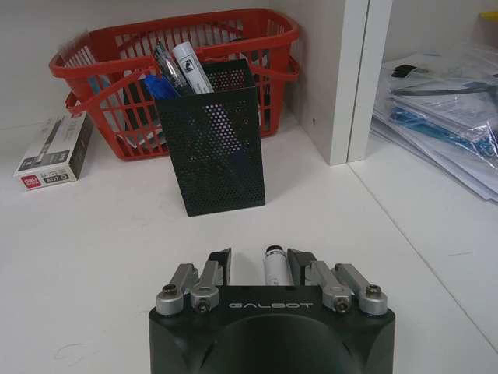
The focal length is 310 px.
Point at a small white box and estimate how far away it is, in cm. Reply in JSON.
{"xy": [52, 160], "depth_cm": 33.4}
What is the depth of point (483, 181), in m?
0.257
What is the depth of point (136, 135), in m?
0.332
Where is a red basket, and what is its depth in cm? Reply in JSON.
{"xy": [103, 68], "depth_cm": 26.9}
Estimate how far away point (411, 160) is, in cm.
30.9
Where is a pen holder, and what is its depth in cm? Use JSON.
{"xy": [212, 128], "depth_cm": 22.5}
